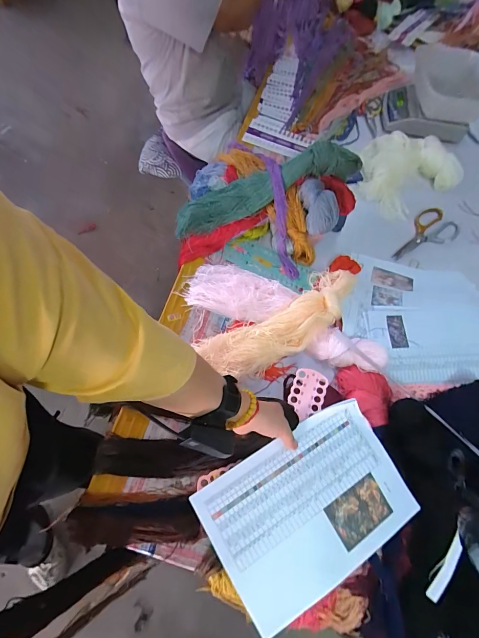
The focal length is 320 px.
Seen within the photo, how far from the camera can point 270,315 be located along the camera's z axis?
65.3cm

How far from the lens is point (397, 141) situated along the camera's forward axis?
2.708 feet

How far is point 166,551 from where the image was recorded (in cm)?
51.3

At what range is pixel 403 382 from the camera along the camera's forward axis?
61.4 cm

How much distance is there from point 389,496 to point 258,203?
595 mm

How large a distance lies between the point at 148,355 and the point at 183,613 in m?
1.084

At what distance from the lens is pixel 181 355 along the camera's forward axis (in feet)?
1.085

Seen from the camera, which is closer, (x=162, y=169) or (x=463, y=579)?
(x=463, y=579)

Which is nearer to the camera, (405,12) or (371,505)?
(371,505)

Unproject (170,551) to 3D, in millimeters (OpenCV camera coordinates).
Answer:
(-111, 376, 513)

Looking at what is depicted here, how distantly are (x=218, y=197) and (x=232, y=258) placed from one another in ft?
0.468

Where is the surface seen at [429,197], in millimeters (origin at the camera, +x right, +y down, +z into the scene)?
(498, -318, 833)

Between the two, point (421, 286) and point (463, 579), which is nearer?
point (463, 579)

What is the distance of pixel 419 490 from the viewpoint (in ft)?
1.675

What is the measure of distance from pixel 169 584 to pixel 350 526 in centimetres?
81.8

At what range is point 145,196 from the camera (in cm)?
173.7

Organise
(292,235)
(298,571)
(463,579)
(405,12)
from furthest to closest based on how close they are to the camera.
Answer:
(405,12) > (292,235) > (463,579) > (298,571)

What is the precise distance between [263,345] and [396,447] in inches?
11.24

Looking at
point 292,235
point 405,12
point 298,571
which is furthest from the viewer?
point 405,12

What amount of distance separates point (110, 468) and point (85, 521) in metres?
0.081

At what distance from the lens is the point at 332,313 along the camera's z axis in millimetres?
642

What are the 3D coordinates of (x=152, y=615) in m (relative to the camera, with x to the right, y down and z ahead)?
(-0.262, 0.894, 0.959)

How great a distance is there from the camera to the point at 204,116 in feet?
3.123
